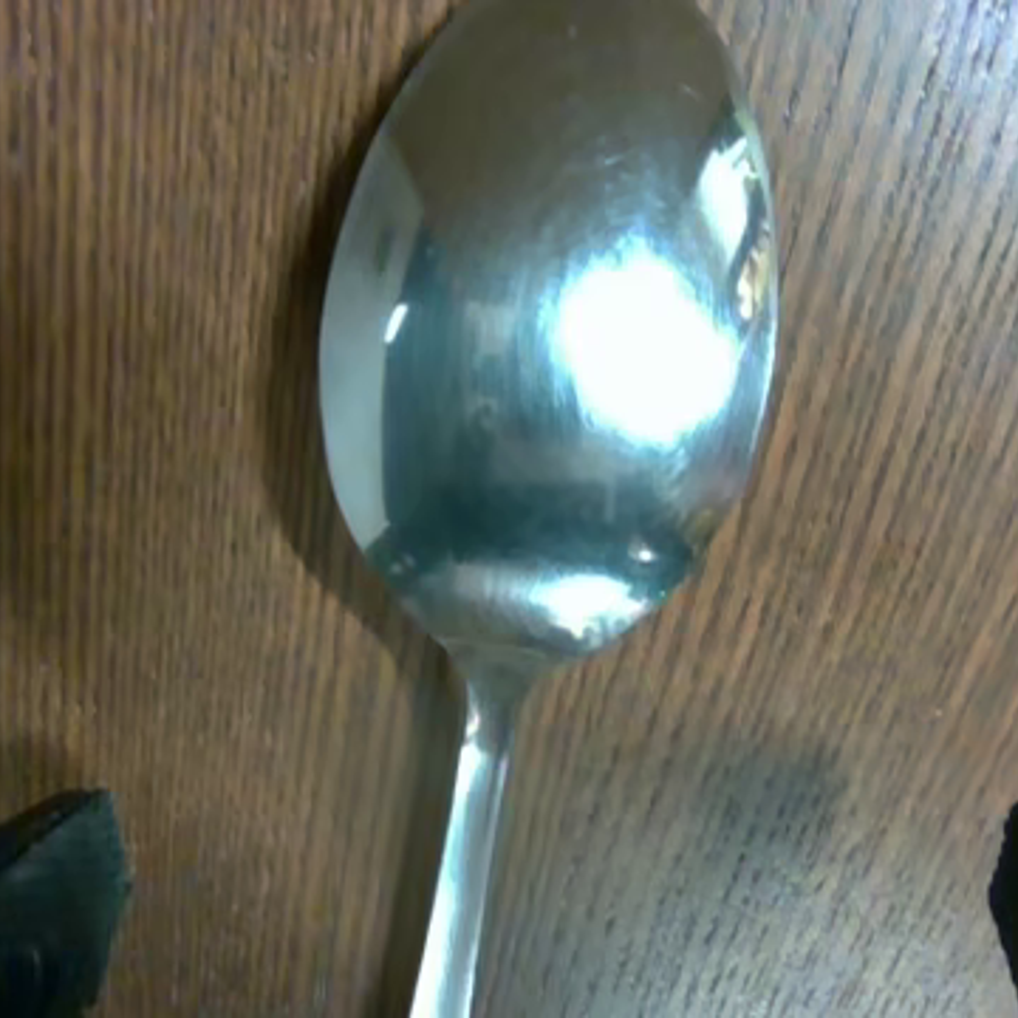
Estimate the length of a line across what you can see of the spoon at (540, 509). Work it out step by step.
Physical size ≈ 3.8 cm
Edge pixels: (343, 509), (728, 509)
Size in pixels = 728 - 343 = 385 px
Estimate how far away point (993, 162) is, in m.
0.090
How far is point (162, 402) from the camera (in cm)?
9.5
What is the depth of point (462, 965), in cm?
12.2
